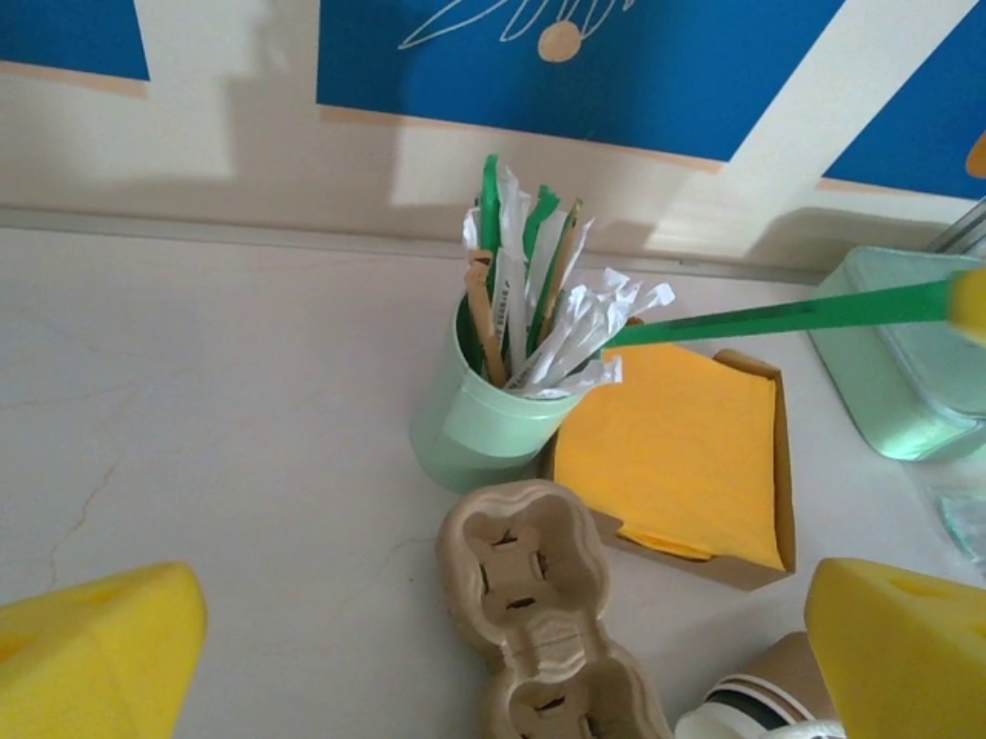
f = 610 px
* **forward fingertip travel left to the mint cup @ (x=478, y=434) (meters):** 0.284
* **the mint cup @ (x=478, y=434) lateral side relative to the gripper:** left
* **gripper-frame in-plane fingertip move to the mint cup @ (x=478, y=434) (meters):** 0.014 left, 0.147 down
